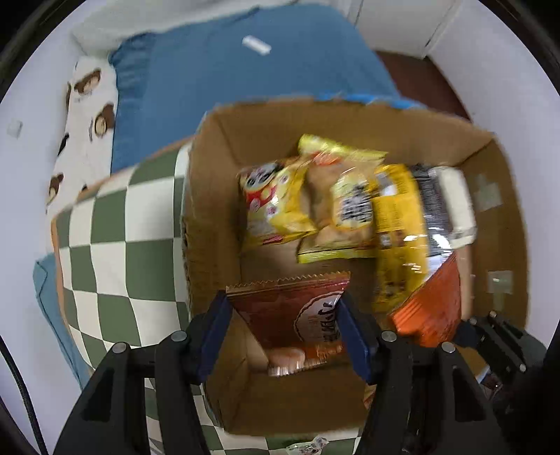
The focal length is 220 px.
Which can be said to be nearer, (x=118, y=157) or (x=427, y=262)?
(x=427, y=262)

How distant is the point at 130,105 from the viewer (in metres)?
0.595

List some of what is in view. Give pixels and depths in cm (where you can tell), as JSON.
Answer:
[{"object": "blue bedcover", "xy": [216, 73], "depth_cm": 60.6}, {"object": "orange packet", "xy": [430, 304]}, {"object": "green-and-white checkered cloth", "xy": [116, 238], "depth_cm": 22.6}, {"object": "brown-red packet", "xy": [290, 314], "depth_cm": 10.9}, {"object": "open cardboard box", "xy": [216, 182], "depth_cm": 17.2}, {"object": "yellow pouch", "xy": [339, 207], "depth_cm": 18.2}]

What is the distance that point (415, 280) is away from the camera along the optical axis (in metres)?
0.185

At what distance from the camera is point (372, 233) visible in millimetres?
202

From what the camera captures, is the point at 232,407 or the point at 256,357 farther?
the point at 256,357

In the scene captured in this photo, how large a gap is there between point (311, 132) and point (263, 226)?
0.092 m

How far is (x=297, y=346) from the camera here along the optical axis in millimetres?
126

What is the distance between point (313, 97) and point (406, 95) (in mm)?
1482

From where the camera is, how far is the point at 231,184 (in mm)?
201

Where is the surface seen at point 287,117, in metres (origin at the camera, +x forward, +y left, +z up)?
(0.152, -0.007, 0.094)

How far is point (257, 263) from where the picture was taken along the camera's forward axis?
21.5 cm

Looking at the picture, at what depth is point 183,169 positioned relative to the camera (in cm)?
23.0

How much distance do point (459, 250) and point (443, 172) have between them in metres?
0.103

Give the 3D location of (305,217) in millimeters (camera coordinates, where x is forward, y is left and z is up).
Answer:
(185, -23, 17)

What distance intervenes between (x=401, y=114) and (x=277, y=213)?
0.462 feet

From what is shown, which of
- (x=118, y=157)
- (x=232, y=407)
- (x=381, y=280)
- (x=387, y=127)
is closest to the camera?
(x=232, y=407)

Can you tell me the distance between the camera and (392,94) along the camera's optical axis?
23.22 inches
